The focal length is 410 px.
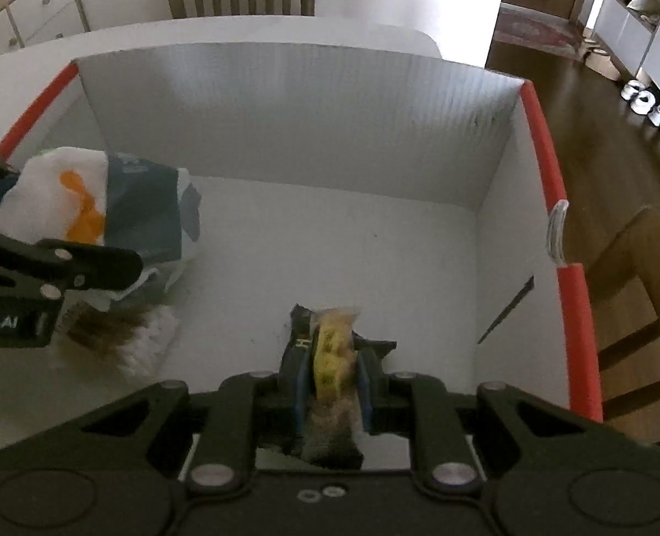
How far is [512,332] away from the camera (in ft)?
0.546

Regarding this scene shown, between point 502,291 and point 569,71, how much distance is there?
7.650ft

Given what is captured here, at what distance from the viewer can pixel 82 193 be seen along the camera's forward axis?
148 millimetres

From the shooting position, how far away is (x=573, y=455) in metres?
0.056

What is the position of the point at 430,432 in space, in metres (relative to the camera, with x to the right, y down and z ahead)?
(0.018, 0.030, 0.069)

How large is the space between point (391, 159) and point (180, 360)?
0.570 feet

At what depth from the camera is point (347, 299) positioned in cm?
23.6

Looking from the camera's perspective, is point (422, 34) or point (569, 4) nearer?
point (422, 34)

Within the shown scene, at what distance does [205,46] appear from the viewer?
197 millimetres

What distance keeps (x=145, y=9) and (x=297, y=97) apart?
1.204m

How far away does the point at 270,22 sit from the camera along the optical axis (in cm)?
42.7

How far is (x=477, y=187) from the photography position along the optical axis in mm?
251

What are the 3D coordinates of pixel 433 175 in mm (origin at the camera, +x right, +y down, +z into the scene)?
(66, -59, 252)

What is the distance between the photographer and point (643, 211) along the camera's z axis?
10.98 inches

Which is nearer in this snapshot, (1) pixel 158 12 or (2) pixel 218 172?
(2) pixel 218 172

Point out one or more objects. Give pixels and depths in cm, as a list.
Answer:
- yellow snack packet (330, 352): 13.9 cm

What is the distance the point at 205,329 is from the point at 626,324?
124.6 centimetres

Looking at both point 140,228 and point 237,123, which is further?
point 237,123
